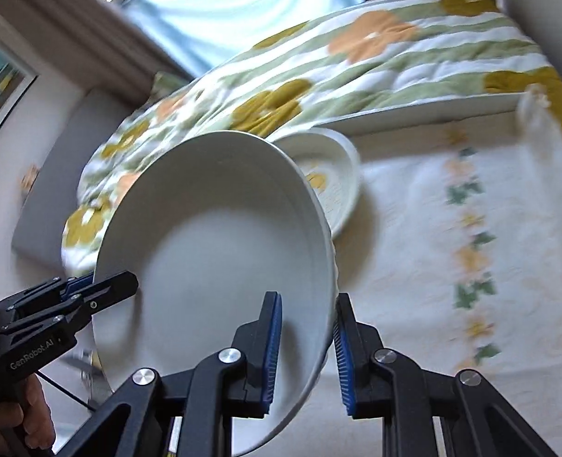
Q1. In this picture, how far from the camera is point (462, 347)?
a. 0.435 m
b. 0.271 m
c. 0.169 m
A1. c

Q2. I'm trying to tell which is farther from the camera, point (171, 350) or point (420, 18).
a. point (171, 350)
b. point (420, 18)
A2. b

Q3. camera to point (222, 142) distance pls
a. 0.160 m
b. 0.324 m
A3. a

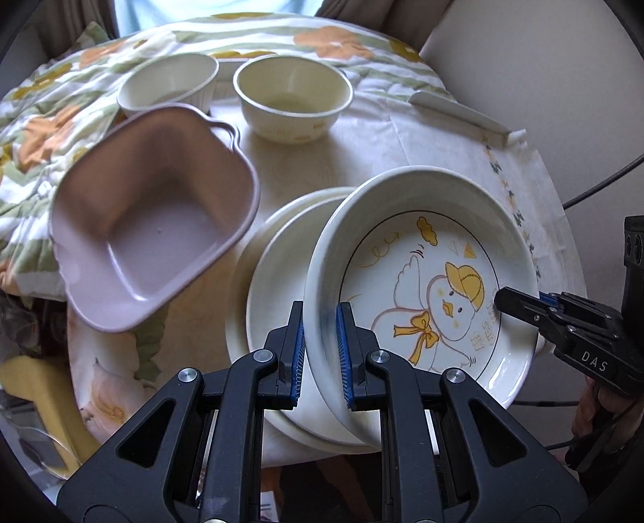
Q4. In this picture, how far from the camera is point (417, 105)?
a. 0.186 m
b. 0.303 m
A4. b

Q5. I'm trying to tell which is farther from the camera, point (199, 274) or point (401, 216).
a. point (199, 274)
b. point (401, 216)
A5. b

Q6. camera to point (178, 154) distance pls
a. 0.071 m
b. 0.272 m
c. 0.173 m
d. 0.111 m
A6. c

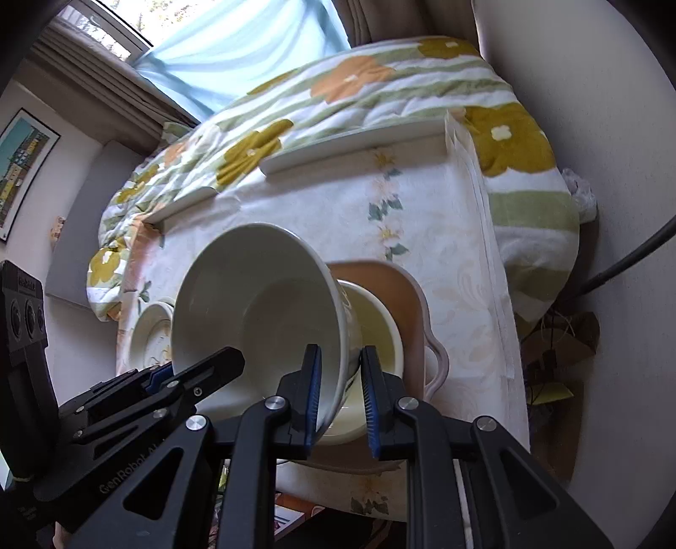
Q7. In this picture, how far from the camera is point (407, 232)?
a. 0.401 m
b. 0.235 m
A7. b

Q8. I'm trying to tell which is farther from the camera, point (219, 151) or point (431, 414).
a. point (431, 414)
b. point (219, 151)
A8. b

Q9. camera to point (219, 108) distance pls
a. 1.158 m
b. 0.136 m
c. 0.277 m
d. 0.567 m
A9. a

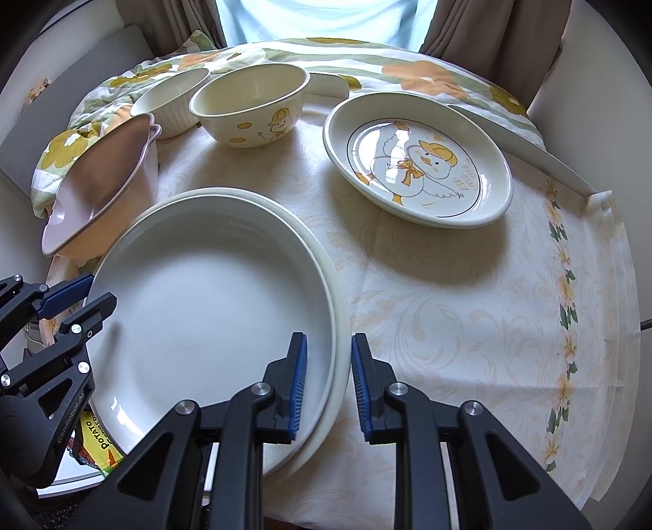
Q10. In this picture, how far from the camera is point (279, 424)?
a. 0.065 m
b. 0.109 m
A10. a

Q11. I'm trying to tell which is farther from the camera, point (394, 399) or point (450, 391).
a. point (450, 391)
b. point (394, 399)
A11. a

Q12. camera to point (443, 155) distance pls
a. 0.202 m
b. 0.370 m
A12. a

